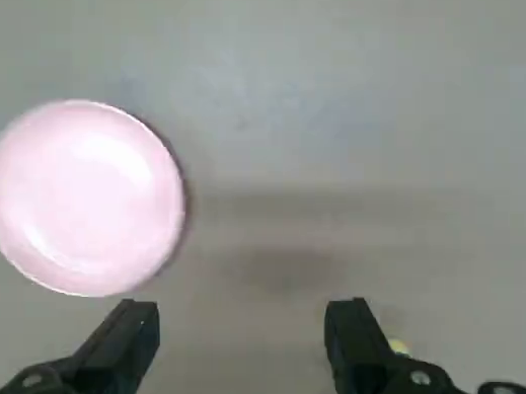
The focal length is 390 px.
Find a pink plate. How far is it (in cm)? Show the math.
Position in the image: (85, 204)
Edges: (40, 283), (125, 113)
Apparent size = √((125 - 40)² + (283 - 113)²) = 190 px
Real size ≈ 20.0 cm
Distance from the camera = focal length · real size / apparent size = 390 · 20.0 / 190 = 41.1 cm
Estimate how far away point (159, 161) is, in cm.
39.7
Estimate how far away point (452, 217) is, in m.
0.412
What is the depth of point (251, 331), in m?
0.429
